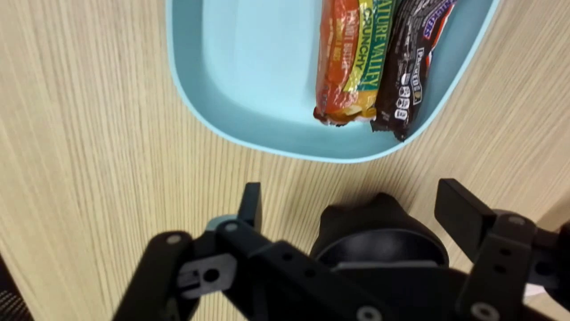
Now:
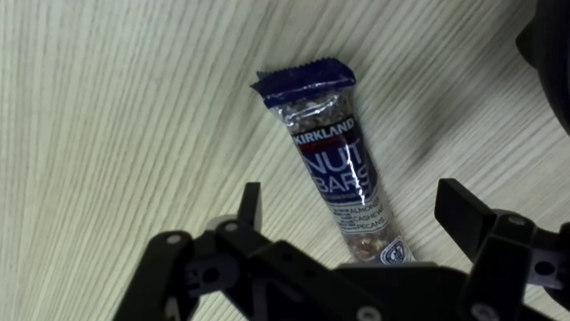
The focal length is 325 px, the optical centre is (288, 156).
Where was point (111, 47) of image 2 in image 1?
hidden
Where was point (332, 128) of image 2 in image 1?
hidden
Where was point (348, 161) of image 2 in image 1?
hidden
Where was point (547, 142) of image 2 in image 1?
hidden
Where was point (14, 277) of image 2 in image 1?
out of view
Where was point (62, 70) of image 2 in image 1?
hidden
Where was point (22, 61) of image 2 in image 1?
hidden
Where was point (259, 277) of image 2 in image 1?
on the gripper
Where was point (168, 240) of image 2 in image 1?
on the gripper
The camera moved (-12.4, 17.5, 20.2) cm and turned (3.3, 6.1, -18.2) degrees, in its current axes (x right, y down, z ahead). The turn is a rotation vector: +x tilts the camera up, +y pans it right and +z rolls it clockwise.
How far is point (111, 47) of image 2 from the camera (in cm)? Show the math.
In image 1: hidden, so can't triangulate
Depth ≈ 15.8 cm
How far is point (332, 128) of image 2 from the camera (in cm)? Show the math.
In image 1: hidden, so can't triangulate
Depth ≈ 14.8 cm
